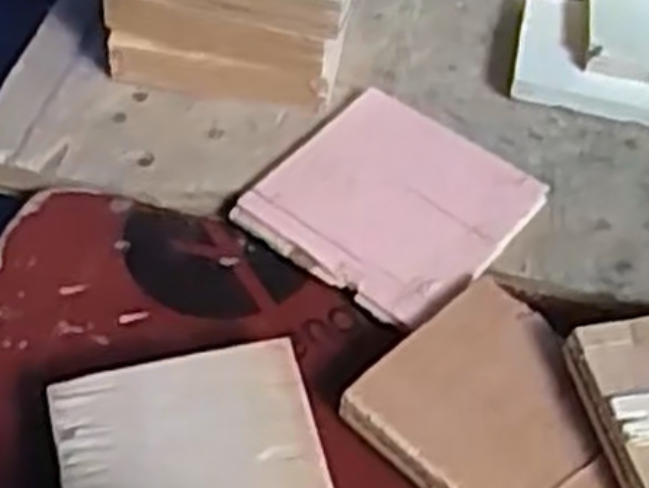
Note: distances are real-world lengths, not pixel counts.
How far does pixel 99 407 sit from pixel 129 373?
1.5cm

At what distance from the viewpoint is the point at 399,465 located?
37.0 cm

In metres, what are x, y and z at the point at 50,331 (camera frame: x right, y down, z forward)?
(-0.094, 0.030, 0.400)

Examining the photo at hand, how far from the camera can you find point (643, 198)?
0.452 meters

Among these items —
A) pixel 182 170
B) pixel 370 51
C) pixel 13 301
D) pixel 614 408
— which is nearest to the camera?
pixel 614 408

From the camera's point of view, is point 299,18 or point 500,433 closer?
point 500,433

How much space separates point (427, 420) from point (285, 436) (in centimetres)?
4.7

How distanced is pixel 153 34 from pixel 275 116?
5.8 cm

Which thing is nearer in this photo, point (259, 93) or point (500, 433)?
point (500, 433)

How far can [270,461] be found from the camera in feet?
1.150

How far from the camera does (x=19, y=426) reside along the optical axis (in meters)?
0.381

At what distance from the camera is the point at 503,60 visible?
49.6cm

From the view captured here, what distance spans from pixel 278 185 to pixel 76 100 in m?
0.094

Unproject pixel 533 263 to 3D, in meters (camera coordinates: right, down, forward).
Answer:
(0.079, 0.007, 0.427)

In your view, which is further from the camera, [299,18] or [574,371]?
[299,18]

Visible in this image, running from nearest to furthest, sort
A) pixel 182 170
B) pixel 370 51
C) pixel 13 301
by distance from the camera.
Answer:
1. pixel 13 301
2. pixel 182 170
3. pixel 370 51

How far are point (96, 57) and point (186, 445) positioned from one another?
19.6cm

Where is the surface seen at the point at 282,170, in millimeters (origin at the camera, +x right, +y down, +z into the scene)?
(-16, -28, 442)

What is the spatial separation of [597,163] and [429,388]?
14.5cm

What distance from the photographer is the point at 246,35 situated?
0.446 metres

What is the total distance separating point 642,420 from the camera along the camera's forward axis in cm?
35.3

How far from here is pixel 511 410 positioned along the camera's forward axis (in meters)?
0.374

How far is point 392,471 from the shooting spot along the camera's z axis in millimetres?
374
